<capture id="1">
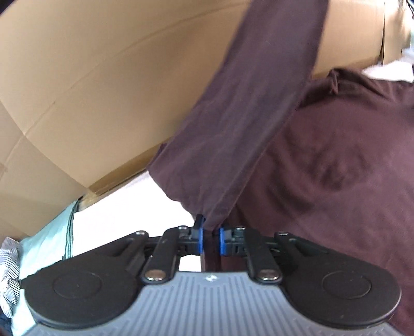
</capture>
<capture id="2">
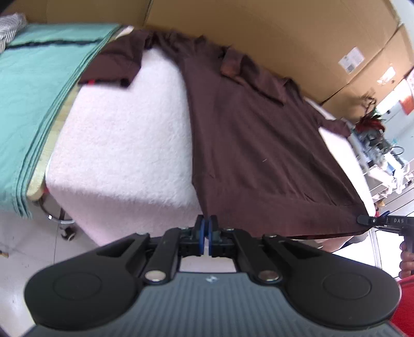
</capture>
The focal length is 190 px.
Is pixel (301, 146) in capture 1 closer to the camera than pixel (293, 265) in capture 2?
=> No
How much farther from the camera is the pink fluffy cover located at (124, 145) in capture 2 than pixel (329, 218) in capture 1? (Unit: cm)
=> 7.3
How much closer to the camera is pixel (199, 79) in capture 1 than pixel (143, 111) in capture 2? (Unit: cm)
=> 4.4
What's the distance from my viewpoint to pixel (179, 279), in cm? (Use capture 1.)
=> 5.8
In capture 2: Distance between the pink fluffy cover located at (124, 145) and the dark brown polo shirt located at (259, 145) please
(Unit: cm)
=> 20.2
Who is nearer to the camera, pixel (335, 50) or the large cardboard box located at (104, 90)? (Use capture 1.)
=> large cardboard box located at (104, 90)
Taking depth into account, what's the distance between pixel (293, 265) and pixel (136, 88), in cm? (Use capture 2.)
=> 29.9
